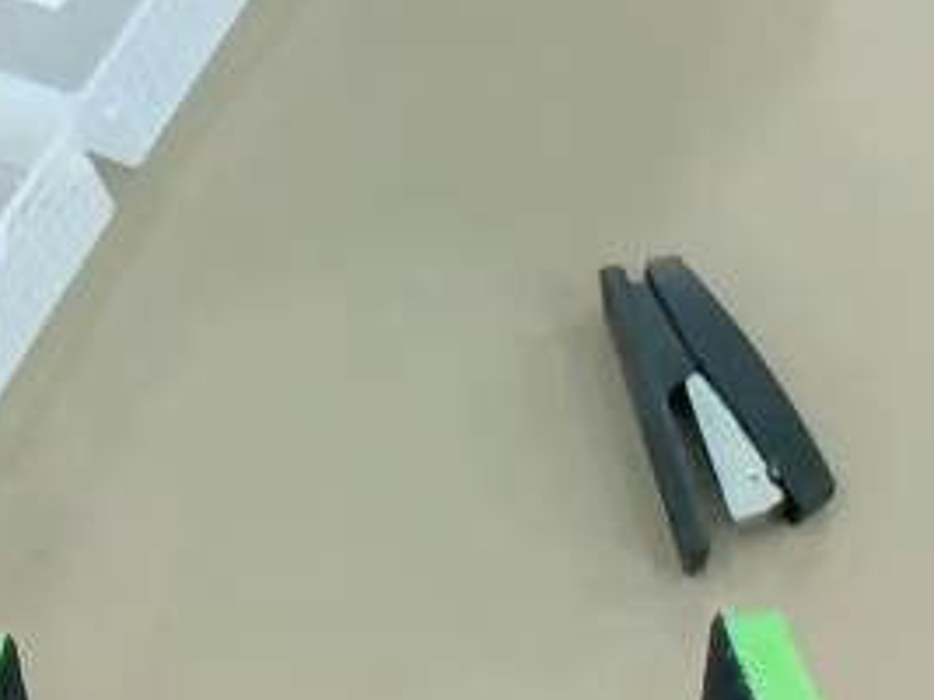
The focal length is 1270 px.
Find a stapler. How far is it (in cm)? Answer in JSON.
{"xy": [715, 411], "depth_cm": 45.8}
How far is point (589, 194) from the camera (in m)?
0.54
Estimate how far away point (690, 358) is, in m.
0.47
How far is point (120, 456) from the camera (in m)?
0.54
